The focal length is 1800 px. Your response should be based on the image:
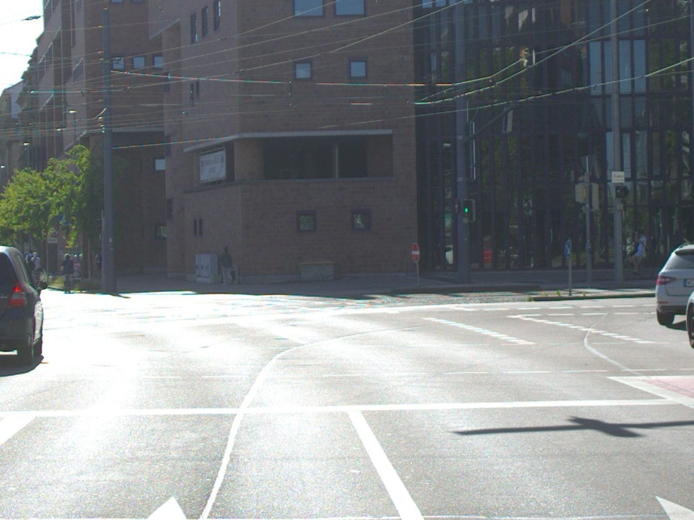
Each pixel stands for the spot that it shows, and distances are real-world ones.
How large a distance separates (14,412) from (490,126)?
5562cm

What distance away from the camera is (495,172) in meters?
77.9

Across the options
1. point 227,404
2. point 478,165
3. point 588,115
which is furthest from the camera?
point 588,115

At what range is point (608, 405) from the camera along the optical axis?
16.5 m

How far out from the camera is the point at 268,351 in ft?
82.3

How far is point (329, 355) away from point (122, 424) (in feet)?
31.2

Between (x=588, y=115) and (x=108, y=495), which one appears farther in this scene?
(x=588, y=115)

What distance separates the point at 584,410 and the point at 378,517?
6273mm

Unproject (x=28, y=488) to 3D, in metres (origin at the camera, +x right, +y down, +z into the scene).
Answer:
(-1.96, 1.40, 11.02)

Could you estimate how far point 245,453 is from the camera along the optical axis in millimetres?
12832

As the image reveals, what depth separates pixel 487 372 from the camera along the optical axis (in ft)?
67.2

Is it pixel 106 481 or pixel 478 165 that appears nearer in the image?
pixel 106 481

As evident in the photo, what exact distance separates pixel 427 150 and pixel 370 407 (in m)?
62.9

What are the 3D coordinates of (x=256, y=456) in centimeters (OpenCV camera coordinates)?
(-64, 139, 1278)

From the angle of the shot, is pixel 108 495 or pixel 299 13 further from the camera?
pixel 299 13

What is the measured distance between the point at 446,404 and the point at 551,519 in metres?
6.80

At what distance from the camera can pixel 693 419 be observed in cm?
1519

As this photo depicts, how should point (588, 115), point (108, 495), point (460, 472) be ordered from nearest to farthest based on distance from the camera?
point (108, 495)
point (460, 472)
point (588, 115)

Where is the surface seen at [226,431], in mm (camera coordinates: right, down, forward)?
(-952, 1351, 14249)

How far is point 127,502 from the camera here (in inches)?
413

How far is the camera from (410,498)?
10.7 meters

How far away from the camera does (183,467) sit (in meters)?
12.1

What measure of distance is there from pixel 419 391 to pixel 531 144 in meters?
60.6
